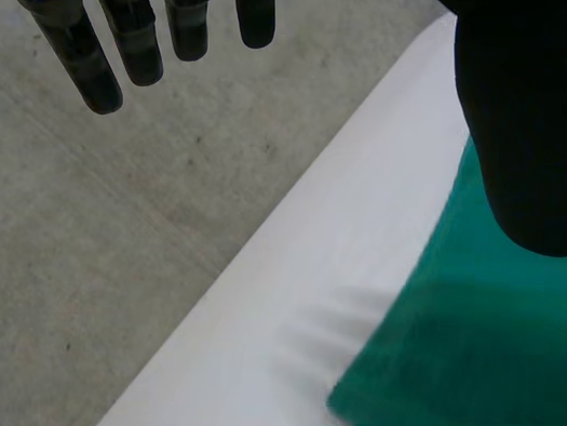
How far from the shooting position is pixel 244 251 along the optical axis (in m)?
0.656

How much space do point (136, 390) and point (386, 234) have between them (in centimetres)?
40.1

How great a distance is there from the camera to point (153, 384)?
51.5cm

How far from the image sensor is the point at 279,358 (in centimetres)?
33.6

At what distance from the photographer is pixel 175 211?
63.9 centimetres

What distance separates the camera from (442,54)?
623mm

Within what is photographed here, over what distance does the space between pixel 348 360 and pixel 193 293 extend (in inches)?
16.13

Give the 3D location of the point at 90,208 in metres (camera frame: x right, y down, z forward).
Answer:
(-0.274, -0.007, 0.589)

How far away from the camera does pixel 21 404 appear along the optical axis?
0.538 m

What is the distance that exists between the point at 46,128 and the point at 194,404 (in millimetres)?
426

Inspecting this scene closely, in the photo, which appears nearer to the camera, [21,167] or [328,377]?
[328,377]

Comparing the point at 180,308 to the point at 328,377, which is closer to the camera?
the point at 328,377

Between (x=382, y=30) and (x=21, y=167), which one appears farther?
(x=382, y=30)

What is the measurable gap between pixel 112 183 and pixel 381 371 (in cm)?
48.8

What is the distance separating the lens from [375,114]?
65.8 cm

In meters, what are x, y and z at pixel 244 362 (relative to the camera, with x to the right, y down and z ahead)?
(-0.035, 0.132, 0.376)

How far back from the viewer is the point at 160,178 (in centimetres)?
63.3
